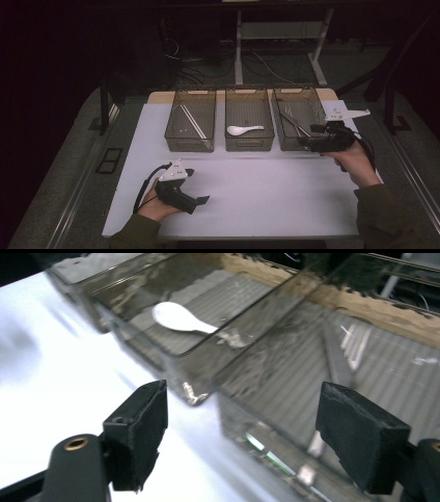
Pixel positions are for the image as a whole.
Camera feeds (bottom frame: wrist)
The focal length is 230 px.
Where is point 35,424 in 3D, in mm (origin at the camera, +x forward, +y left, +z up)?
(237, 196, -50)

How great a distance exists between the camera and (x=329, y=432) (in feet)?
0.297

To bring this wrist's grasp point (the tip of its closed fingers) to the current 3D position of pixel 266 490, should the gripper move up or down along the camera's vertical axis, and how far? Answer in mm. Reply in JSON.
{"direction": "down", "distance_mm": 83}

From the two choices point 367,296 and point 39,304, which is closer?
point 367,296

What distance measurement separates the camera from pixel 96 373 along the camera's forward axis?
0.275 m

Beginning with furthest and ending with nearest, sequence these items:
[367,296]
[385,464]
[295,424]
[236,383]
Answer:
[367,296]
[295,424]
[236,383]
[385,464]

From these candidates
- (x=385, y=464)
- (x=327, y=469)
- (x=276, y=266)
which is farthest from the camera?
(x=276, y=266)

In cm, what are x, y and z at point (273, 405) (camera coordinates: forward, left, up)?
(22.8, -5.4, -2.9)

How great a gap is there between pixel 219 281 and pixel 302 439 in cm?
29.4

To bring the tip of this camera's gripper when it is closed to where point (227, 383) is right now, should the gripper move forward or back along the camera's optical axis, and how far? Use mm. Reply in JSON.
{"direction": "forward", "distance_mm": 67}

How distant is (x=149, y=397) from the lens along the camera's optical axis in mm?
79

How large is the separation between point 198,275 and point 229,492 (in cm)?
34.3

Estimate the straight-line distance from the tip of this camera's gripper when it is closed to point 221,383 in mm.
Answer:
58

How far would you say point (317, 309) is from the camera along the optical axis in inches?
10.89

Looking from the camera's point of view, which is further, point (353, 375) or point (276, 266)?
point (276, 266)

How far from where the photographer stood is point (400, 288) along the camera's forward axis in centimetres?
26.4

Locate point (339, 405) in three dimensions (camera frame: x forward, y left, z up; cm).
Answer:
(8.4, -4.5, -1.1)

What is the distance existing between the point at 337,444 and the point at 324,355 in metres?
0.203

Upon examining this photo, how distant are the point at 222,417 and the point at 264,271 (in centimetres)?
28.2

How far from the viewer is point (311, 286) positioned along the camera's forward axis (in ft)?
0.914

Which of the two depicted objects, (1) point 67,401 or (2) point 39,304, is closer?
(1) point 67,401

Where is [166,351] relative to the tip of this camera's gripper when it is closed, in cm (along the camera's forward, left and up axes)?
(6.7, 5.1, 2.7)

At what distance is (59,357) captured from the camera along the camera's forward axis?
300mm

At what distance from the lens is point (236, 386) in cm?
19.6

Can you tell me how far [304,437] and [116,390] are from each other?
20.5cm

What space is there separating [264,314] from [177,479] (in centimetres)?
17.5

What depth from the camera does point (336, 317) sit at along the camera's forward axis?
30.4cm
